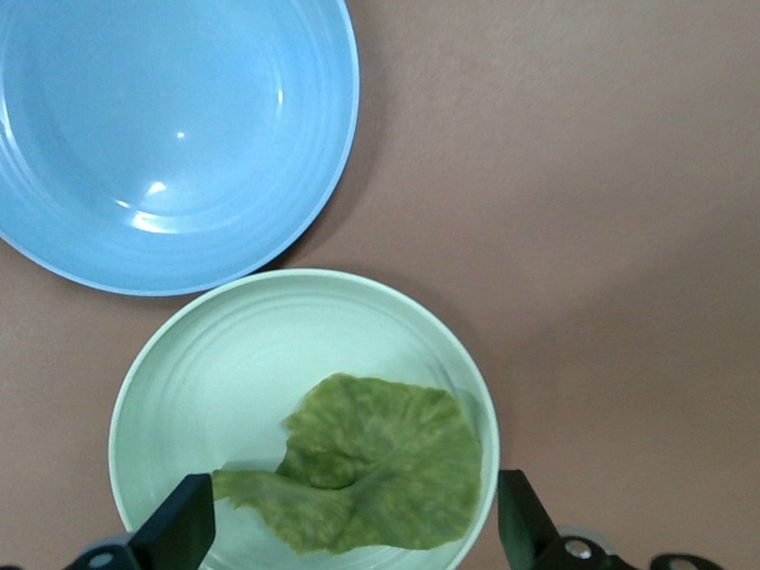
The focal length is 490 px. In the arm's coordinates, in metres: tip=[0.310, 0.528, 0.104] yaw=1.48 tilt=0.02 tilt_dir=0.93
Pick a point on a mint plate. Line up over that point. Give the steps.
Mint plate: pixel (224, 375)
Going straight down, the gripper lands at: (364, 389)
Gap right in the picture ≈ -0.075 m
Gap up in the picture ≈ 0.009 m
Picture right, in the arm's axes = (cos(yaw), sin(yaw)) = (cos(1.48), sin(1.48)) = (0.091, 0.996)
Picture up, in the arm's axes = (-sin(yaw), cos(yaw)) = (-0.996, 0.091)
Move = gap right × picture right + gap up × picture up = -0.075 × (0.091, 0.996) + 0.009 × (-0.996, 0.091) = (-0.016, -0.074) m
New position = tip + move = (0.310, 0.528) + (-0.016, -0.074) = (0.294, 0.454) m
Distance to move = √((-0.016)² + (-0.074)²) = 0.076 m
Lined up to begin with (within 0.02 m)? 0.076 ≥ 0.02, so no
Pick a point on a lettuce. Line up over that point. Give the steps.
Lettuce: pixel (375, 468)
Going straight down, the gripper lands at: (364, 389)
Gap right in the picture ≈ 0.005 m
Gap up in the picture ≈ -0.044 m
Picture right, in the arm's axes = (cos(yaw), sin(yaw)) = (cos(1.48), sin(1.48)) = (0.091, 0.996)
Picture up, in the arm's axes = (-sin(yaw), cos(yaw)) = (-0.996, 0.091)
Move = gap right × picture right + gap up × picture up = 0.005 × (0.091, 0.996) + (-0.044) × (-0.996, 0.091) = (0.044, 0.001) m
New position = tip + move = (0.310, 0.528) + (0.044, 0.001) = (0.354, 0.529) m
Distance to move = √(0.044² + 0.001²) = 0.044 m
Lined up to begin with (within 0.02 m)? 0.044 ≥ 0.02, so no
